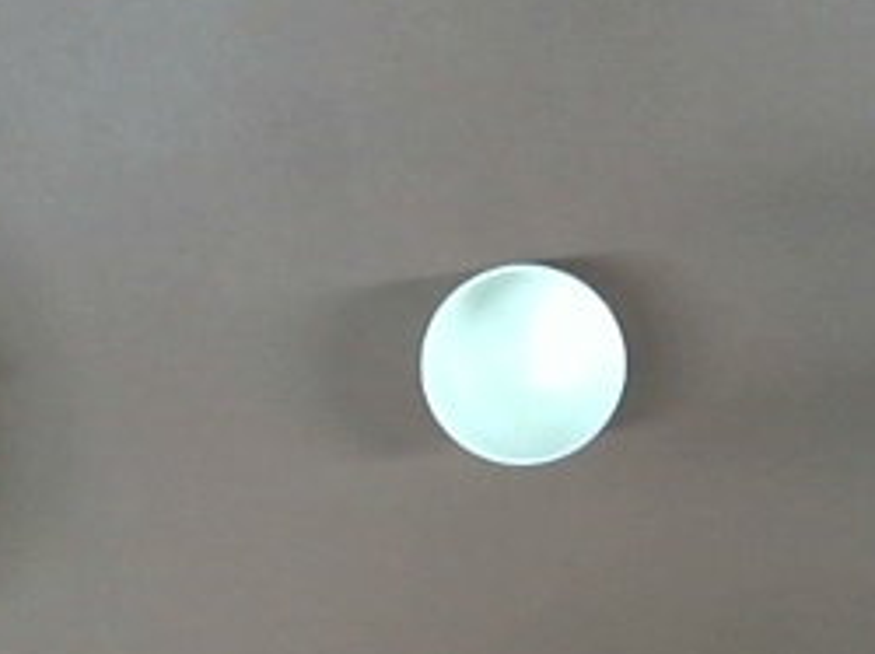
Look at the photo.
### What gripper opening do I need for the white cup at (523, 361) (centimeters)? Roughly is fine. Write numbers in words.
Eight centimetres

